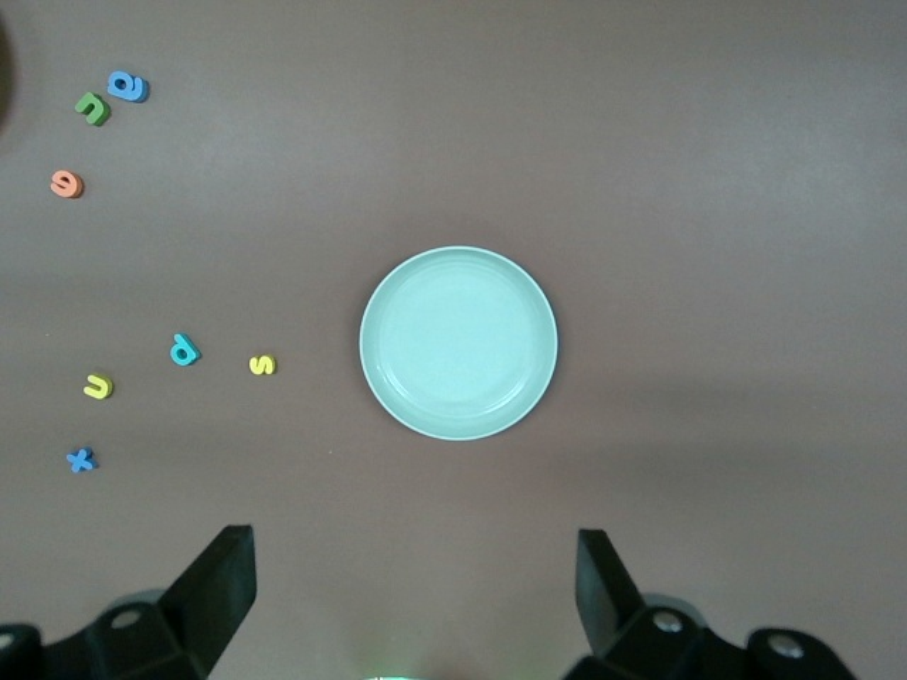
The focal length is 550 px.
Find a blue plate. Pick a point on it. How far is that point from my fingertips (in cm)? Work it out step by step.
Where the fingertips would meet: pixel (420, 541), depth ≈ 16.4 cm
Blue plate: pixel (458, 333), depth ≈ 56.7 cm
Ahead = object depth - fingertip depth = 56.7 - 16.4 = 40.3 cm
Right of the fingertips ≈ 1.2 cm
Down from the fingertips ≈ -6.9 cm
Distance = √(ahead² + right² + down²) = √(40.3² + 1.2² + (-6.9)²) = 40.9 cm
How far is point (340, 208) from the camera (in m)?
0.553
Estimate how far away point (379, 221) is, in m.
0.554
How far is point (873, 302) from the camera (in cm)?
55.6
